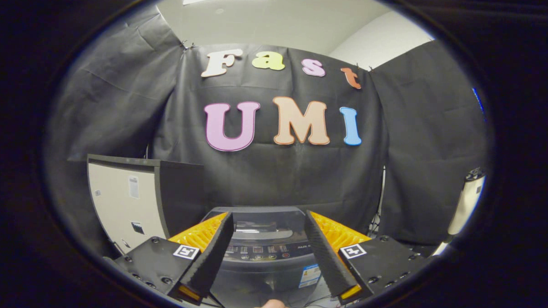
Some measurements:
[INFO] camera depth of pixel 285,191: 0.773 metres
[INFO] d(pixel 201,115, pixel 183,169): 0.500 metres
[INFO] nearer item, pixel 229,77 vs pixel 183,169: Pixel 183,169
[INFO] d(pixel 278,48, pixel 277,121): 0.768 metres
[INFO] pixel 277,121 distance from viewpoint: 0.782 metres
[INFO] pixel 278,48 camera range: 0.887 metres
